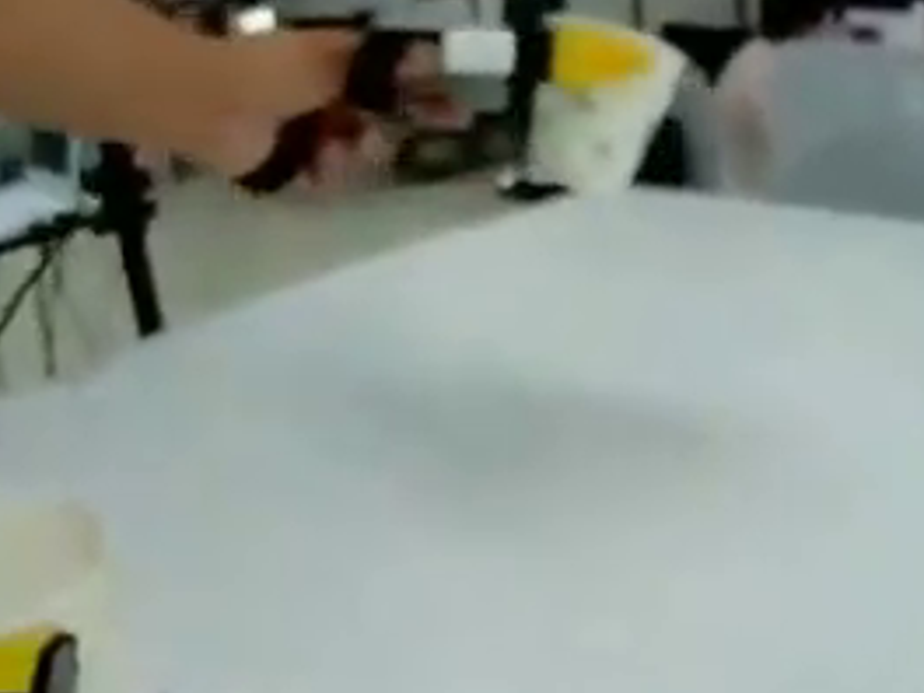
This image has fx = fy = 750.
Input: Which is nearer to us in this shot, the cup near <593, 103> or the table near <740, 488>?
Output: cup
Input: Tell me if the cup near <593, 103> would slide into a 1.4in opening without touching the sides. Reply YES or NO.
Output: NO
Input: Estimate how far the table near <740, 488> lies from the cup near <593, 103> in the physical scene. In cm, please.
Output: 22.7
